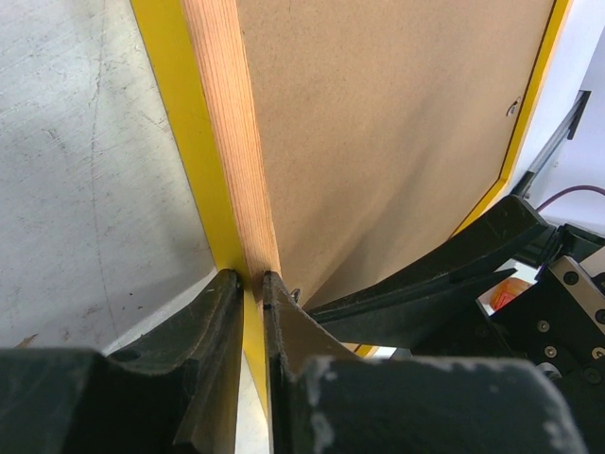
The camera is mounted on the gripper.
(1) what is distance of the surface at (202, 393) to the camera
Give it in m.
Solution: 0.068 m from the camera.
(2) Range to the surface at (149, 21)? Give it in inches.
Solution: I'd say 3.6 in.
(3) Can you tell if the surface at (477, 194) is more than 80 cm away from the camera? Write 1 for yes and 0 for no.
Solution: 0
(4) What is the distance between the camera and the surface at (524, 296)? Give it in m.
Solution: Its depth is about 0.205 m.
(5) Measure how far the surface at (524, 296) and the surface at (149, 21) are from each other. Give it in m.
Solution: The distance is about 0.198 m.
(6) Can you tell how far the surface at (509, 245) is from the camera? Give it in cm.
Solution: 19.3 cm.
